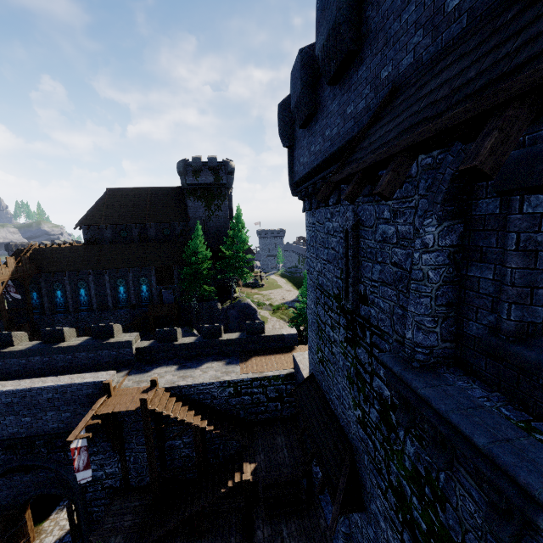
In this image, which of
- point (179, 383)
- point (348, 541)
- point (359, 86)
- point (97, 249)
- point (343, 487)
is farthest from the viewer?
point (97, 249)

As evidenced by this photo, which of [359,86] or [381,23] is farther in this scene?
[359,86]

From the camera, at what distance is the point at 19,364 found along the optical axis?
55.3 feet

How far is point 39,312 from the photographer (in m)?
36.6

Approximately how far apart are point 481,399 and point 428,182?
3.27 metres

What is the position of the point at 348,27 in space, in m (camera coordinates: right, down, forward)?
(1.52, -4.83, 5.38)

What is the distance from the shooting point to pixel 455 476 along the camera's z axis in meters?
4.21

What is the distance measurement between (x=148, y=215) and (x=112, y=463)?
32280 millimetres

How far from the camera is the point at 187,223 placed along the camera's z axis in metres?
39.8

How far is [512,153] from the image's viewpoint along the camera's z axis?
11.0 feet

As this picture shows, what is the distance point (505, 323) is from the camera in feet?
11.9

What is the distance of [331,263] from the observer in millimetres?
9117

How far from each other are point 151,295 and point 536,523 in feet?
134

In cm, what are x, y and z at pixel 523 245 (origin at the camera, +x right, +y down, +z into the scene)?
(314, -32, 338)

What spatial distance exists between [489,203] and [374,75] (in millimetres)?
3172

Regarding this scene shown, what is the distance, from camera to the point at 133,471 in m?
15.5

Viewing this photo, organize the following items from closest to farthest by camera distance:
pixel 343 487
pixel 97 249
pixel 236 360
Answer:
pixel 343 487
pixel 236 360
pixel 97 249

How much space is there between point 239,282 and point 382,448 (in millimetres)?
71524

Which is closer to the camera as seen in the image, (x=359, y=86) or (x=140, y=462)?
(x=359, y=86)

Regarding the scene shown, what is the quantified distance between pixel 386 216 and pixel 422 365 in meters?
2.93

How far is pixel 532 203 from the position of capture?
3281 millimetres

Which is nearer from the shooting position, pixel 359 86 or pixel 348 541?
pixel 359 86

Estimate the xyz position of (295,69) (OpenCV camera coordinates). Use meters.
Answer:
(0.77, -6.42, 8.62)
